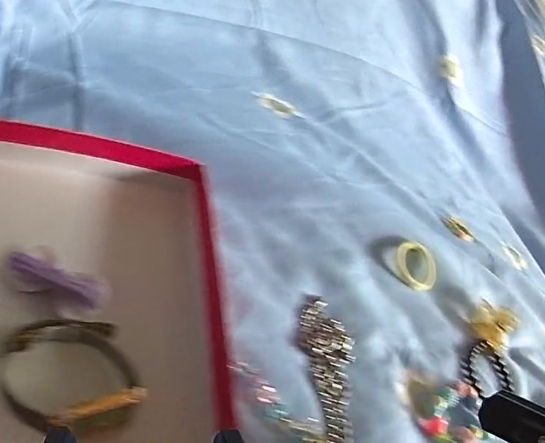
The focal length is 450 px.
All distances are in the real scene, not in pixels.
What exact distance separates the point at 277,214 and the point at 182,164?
82 mm

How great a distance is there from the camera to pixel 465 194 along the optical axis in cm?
55.8

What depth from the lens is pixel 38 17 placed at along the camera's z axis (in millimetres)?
370

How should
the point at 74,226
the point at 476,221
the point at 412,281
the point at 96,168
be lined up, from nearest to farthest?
the point at 74,226 < the point at 96,168 < the point at 412,281 < the point at 476,221

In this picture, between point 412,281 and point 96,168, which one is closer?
point 96,168

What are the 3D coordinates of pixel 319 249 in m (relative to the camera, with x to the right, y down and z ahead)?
(0.034, 0.019, 0.325)

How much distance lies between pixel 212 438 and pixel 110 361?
5.9cm

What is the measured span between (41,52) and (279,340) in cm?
34.0

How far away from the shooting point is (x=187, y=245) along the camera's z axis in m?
0.26

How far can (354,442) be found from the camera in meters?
0.22

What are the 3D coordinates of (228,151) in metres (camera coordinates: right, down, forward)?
(-0.032, -0.054, 0.347)

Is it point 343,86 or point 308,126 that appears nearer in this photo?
point 308,126

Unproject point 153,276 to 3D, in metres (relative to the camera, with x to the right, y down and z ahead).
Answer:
(-0.064, 0.029, 0.235)

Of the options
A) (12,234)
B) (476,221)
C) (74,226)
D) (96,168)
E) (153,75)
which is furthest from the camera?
(476,221)

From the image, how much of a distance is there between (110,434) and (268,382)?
89 mm

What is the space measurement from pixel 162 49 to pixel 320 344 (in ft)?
1.09

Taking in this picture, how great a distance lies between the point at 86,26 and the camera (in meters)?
0.40

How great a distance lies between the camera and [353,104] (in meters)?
0.53

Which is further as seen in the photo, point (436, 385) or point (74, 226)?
point (436, 385)

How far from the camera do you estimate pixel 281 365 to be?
236 mm

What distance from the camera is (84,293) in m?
0.19

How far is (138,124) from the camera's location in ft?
1.09

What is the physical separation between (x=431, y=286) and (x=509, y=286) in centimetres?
14.0
